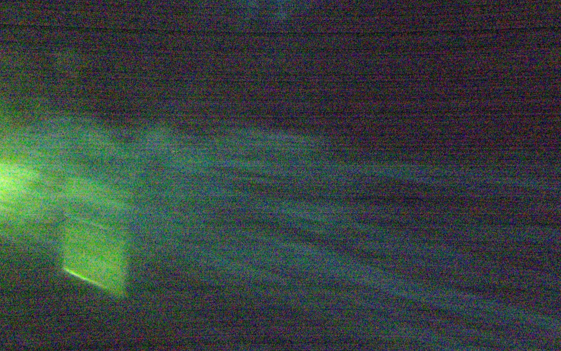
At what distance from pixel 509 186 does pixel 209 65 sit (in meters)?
6.50

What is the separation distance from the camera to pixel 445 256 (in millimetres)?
3717

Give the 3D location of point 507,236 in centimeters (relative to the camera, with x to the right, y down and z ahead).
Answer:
(223, 58, 367)

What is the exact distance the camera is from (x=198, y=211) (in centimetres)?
526

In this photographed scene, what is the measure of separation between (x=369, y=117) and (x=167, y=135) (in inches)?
165

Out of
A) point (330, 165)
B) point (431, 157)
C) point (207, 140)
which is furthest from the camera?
point (207, 140)

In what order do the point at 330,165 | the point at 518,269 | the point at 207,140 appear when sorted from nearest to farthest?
the point at 518,269 → the point at 330,165 → the point at 207,140

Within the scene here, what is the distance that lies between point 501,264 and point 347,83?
151 inches

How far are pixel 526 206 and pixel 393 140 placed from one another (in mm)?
2131

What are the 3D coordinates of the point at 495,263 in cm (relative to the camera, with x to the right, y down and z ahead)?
(197, 77, 342)

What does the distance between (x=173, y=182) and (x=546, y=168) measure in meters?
5.17

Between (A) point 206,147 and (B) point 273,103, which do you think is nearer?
(A) point 206,147

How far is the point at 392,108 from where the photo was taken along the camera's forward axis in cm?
649

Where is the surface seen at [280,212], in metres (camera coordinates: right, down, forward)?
(0.01, 0.44, 4.82)

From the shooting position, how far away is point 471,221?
3977 millimetres

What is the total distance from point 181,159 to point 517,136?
5258 mm

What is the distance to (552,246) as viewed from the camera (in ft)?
11.4

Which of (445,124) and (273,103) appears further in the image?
(273,103)

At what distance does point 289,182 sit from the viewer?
531 cm

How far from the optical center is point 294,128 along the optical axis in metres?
6.79

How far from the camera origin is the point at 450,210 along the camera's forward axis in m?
4.17

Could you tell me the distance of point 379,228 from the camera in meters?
4.27

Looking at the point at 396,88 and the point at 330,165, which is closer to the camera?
the point at 330,165
